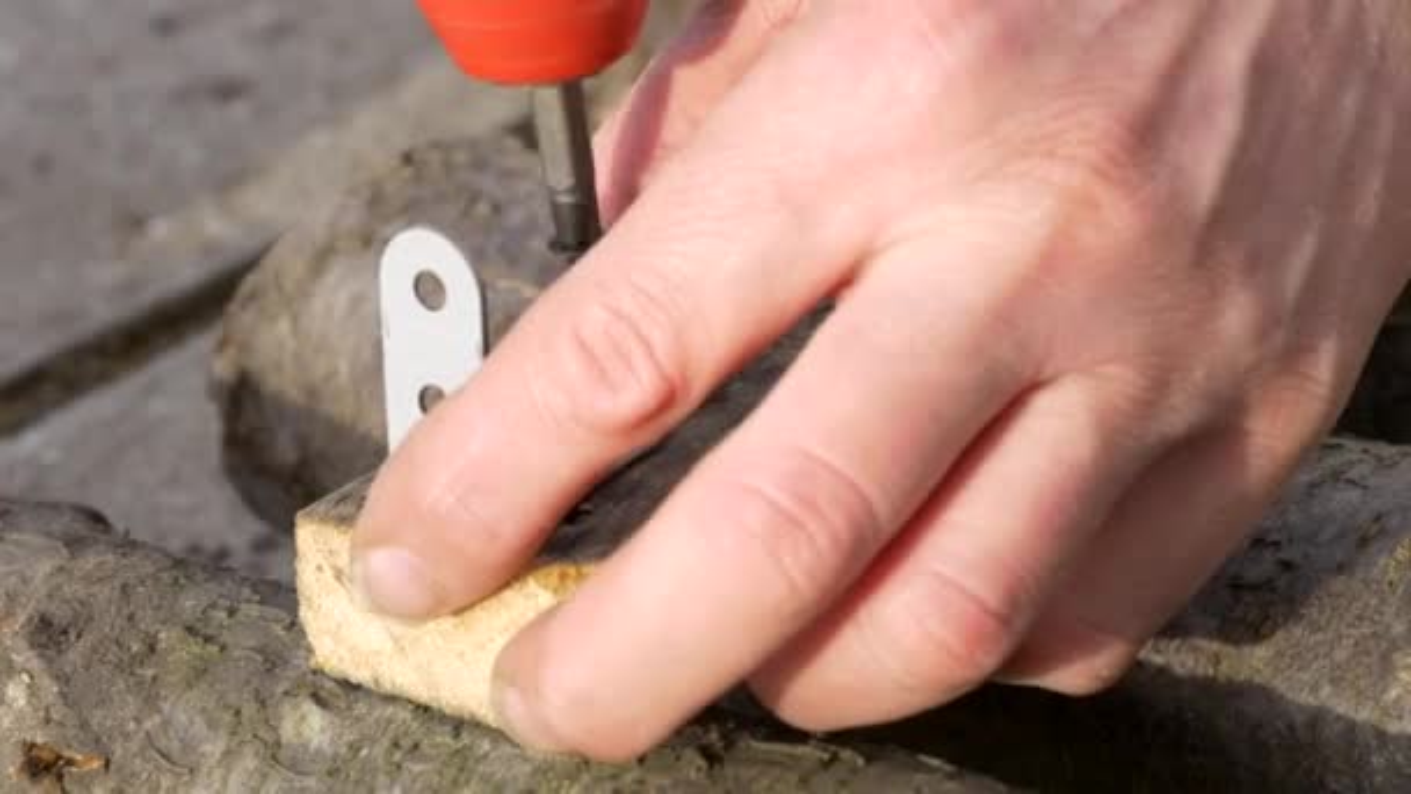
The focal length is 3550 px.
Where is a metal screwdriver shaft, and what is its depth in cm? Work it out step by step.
Pixel: (567, 165)
Endpoints: (555, 84), (579, 256)
Size in pixels = sqrt((579 - 555)^2 + (256 - 84)^2) = 174 px
Real size: about 2.7 cm
Distance from the camera = focal length * real size / size in pixels = 3550 * 2.7 / 174 = 55.1 cm
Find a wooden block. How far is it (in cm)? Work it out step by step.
Pixel: (500, 616)
Endpoints: (319, 667), (811, 323)
Size in pixels = sqrt((811 - 319)^2 + (667 - 323)^2) = 600 px
Real size: about 8.8 cm
Distance from the camera = focal length * real size / size in pixels = 3550 * 8.8 / 600 = 52.1 cm
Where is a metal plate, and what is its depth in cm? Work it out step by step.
Pixel: (428, 326)
Endpoints: (391, 451), (435, 231)
Size in pixels = sqrt((435 - 391)^2 + (451 - 231)^2) = 224 px
Real size: about 3.4 cm
Distance from the camera = focal length * real size / size in pixels = 3550 * 3.4 / 224 = 53.9 cm
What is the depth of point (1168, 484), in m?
0.506
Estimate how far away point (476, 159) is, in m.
0.785
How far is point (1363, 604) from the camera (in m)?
0.546
